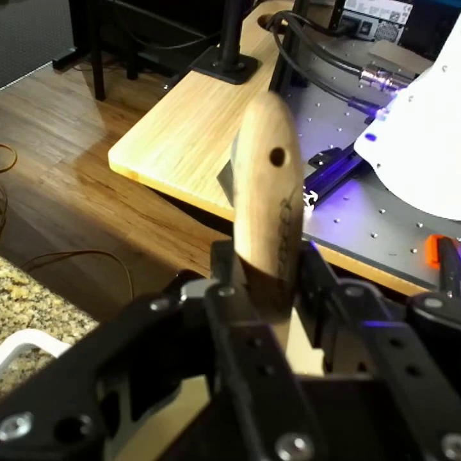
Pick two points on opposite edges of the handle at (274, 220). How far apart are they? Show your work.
True size: about 2.1 cm
Edge pixels: (234, 220), (301, 220)
Size in pixels = 301 - 234 = 67 px
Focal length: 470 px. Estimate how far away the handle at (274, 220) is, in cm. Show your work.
Depth = focal length * true size / size in pixels = 470 * 2.1 / 67 = 14.7 cm
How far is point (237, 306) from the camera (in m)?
0.12
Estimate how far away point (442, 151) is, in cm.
44.0
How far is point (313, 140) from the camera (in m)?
0.58
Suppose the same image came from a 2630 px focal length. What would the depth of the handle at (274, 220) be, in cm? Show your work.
Depth = focal length * true size / size in pixels = 2630 * 2.1 / 67 = 82.4 cm
